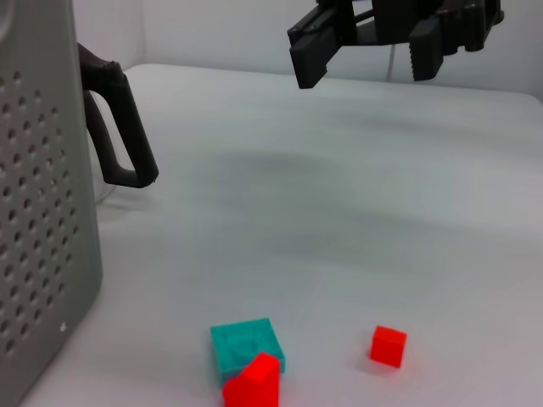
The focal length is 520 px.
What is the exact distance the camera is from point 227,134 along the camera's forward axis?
0.55 m

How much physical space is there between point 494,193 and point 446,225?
7.8 centimetres

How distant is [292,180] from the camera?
1.477 feet

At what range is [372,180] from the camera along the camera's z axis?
1.490 ft

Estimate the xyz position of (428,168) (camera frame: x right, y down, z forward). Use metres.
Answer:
(0.150, -0.036, 0.480)

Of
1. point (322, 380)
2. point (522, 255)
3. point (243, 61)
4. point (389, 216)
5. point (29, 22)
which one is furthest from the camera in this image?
point (243, 61)

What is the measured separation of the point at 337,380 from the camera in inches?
9.95

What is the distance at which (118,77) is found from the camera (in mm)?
349

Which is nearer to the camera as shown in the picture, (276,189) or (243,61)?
(276,189)

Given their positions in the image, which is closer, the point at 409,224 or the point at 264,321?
the point at 264,321

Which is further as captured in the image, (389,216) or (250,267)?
(389,216)

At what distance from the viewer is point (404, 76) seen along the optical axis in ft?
2.46

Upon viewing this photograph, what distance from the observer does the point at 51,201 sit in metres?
0.23

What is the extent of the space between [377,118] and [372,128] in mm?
36

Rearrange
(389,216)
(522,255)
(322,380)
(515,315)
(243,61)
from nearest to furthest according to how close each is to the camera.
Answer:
(322,380) → (515,315) → (522,255) → (389,216) → (243,61)

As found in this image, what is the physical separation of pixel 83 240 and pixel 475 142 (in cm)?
42.6

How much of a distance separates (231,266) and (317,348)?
0.09m

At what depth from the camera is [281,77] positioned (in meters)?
0.76

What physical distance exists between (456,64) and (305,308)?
1.837 ft

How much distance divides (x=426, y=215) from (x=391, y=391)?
18.5 centimetres

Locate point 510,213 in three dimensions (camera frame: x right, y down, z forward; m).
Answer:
(0.190, 0.005, 0.407)

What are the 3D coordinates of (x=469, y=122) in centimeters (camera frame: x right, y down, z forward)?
(23.3, -9.7, 59.8)

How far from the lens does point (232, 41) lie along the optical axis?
2.567 feet
